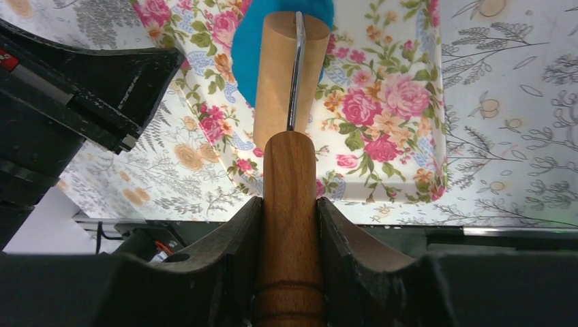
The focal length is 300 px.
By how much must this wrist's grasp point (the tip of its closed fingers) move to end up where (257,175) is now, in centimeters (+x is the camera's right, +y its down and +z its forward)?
(-3.7, -0.9, 17.7)

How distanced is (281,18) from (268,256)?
0.134 metres

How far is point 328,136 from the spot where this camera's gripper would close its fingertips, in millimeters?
118

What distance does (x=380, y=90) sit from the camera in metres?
0.211

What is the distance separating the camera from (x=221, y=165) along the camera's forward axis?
1.130 feet

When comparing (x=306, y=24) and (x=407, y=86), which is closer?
(x=306, y=24)

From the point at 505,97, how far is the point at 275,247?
0.570 ft

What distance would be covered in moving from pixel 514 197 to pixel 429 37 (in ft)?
0.461

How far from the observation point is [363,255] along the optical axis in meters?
0.076

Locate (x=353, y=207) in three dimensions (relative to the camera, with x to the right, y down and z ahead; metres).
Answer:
(0.063, 0.041, 0.300)

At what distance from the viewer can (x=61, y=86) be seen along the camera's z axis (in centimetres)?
17.9

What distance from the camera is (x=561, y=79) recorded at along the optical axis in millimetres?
166

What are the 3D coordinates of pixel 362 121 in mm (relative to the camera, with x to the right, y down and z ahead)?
(56, -36, 232)

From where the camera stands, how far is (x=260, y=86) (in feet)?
0.635

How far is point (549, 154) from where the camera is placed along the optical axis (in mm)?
193

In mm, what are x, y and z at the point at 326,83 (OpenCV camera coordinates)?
(26, -63, 223)

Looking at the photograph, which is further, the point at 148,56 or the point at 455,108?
the point at 148,56

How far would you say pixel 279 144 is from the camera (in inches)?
5.84

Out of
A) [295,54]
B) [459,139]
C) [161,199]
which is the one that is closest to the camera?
[295,54]

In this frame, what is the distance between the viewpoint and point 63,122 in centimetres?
17.9

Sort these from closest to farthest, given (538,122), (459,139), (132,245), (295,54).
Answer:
(295,54), (538,122), (459,139), (132,245)

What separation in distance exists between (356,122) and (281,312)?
6.75 inches

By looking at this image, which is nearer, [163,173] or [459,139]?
[459,139]

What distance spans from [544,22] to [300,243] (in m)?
0.172

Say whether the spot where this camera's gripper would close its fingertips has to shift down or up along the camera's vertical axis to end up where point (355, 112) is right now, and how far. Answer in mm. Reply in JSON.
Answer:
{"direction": "up", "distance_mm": 60}

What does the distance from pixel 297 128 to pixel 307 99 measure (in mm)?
22

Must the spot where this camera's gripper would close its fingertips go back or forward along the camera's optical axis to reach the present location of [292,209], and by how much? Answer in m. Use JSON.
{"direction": "back", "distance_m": 0.028}
